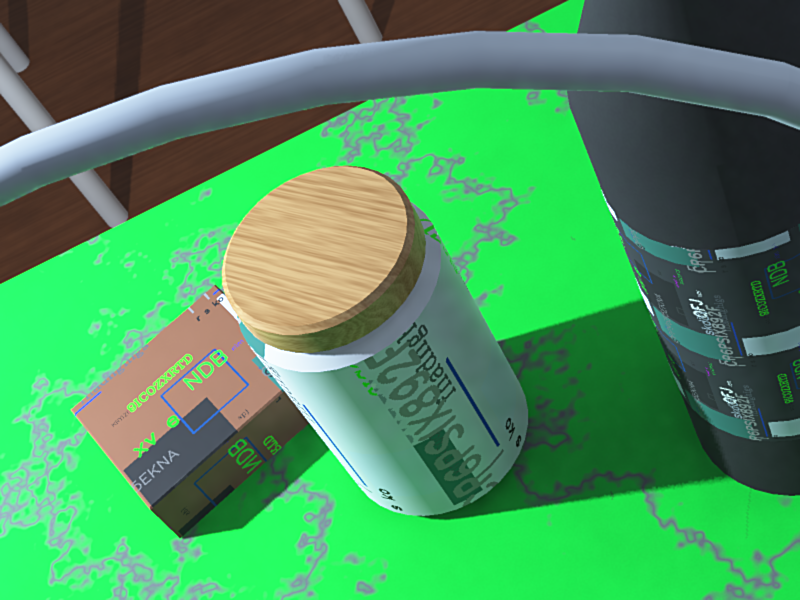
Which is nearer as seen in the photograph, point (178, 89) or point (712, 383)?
point (178, 89)

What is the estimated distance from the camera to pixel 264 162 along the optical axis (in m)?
0.721

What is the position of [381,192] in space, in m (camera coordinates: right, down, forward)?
(-0.006, -0.036, 0.499)

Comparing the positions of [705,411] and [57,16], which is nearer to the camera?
[705,411]

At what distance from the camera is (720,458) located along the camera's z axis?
534 millimetres

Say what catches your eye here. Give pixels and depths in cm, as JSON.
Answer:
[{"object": "box", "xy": [191, 414], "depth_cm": 61.1}]

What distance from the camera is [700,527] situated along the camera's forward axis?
53.5 cm

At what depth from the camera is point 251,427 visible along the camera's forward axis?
602 millimetres

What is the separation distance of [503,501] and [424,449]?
5.3 cm

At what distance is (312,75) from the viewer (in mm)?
237

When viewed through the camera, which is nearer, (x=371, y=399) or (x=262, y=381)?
(x=371, y=399)

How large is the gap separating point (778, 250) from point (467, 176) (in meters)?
0.267

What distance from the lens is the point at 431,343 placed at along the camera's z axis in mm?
500

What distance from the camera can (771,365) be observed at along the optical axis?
0.462 m

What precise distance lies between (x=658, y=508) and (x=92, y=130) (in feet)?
1.138

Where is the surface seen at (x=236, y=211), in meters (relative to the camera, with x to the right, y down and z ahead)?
(-0.077, -0.042, 0.709)

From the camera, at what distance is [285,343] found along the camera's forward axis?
0.486m

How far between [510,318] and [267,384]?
0.339 feet
